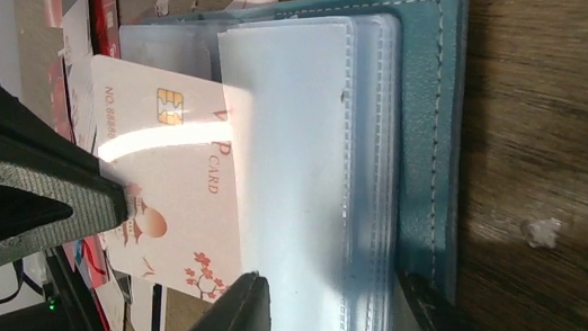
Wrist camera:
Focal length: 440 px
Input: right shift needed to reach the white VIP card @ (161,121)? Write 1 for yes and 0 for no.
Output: 0
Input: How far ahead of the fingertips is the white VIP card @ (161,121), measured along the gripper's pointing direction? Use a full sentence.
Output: Moving straight along its axis, the tool tip reaches the level of the white VIP card @ (161,121) after 5.1 centimetres.
